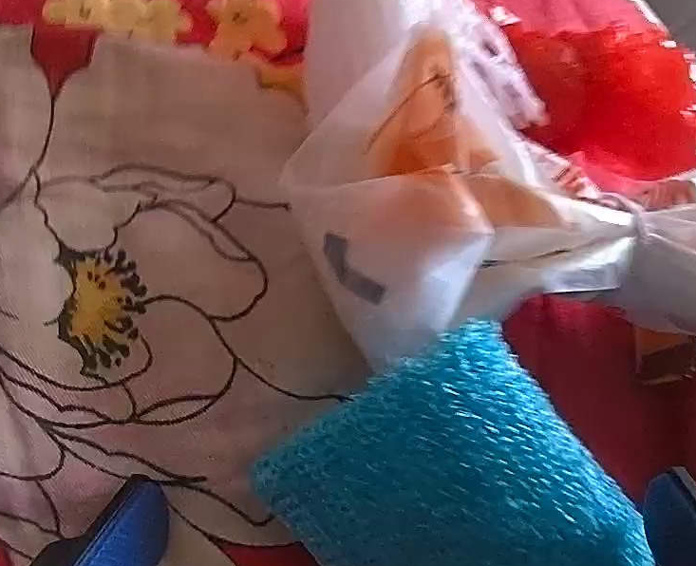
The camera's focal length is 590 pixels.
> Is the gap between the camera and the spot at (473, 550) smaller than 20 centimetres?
Yes
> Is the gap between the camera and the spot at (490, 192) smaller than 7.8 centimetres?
No
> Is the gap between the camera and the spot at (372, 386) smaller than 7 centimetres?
No
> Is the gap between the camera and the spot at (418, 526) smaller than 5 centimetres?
No
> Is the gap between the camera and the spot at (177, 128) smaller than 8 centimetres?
No
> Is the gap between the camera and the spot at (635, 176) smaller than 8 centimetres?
No
